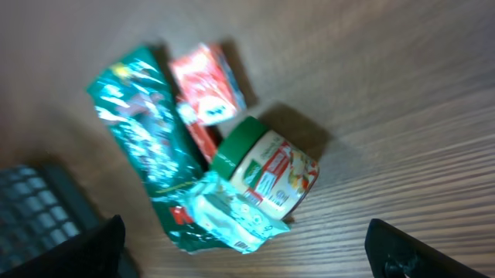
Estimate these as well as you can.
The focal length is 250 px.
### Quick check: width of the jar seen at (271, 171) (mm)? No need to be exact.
84 mm, roughly.

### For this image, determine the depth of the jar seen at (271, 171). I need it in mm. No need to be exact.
Looks like 211 mm.

